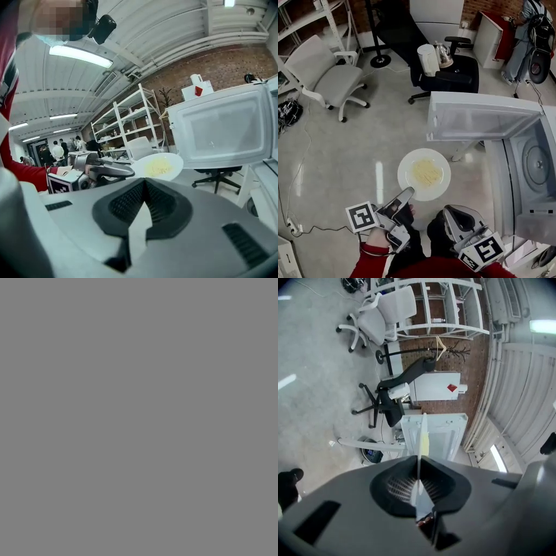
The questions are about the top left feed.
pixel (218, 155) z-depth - 182 mm
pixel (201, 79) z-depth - 923 mm
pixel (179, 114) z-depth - 233 mm
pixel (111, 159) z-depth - 2601 mm
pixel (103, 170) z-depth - 163 mm
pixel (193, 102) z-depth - 193 mm
